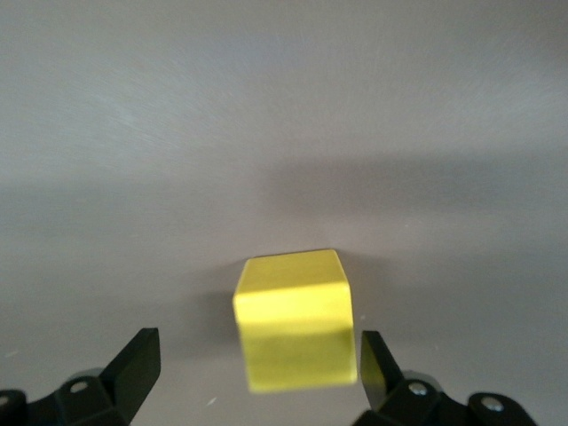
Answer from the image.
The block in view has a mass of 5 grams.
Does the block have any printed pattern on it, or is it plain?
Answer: Plain, with no printed pattern
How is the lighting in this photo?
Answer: The lighting is rather dim and uneven, with soft shadows across the surface.
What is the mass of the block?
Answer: The block has a mass of 5 grams.
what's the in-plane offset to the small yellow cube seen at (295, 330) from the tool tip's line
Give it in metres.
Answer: Right: 0.015 m, up: 0.010 m
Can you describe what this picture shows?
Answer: A yellow block sits on a plain grey surface, with the two black fingers of a gripper reaching in from the bottom corners.
